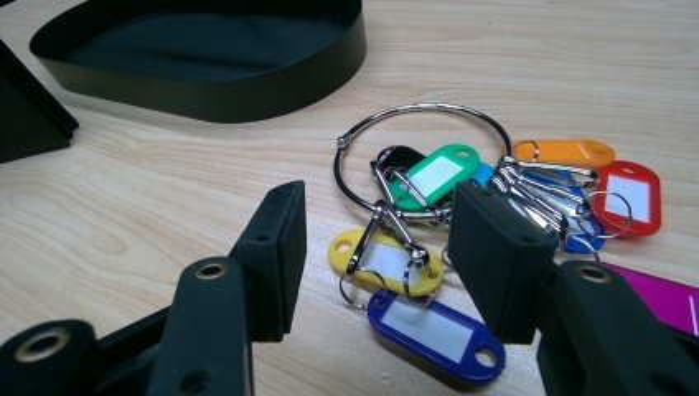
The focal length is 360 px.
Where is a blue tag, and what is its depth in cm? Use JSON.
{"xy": [436, 332], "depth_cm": 12.1}
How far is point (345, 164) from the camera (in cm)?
18.7
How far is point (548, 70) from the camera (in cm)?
21.6
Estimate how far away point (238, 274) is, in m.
0.067
